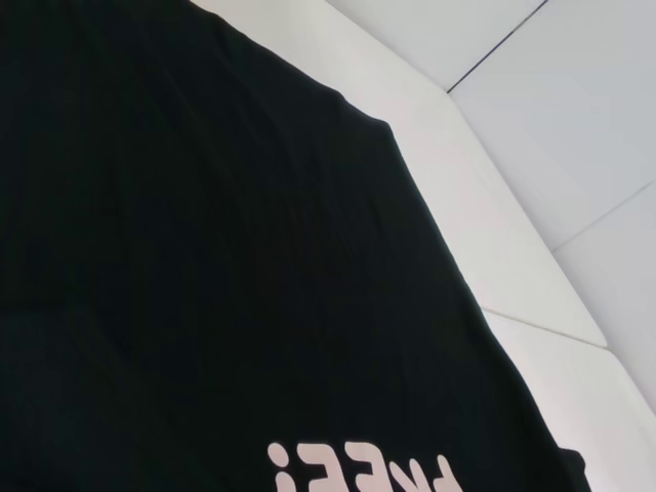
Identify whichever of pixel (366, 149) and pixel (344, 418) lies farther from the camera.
pixel (366, 149)

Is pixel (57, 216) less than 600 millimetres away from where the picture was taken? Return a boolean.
true

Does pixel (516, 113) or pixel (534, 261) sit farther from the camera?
pixel (516, 113)

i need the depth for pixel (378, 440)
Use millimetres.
393

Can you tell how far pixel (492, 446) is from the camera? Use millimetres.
486

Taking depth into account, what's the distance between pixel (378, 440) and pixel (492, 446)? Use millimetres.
138

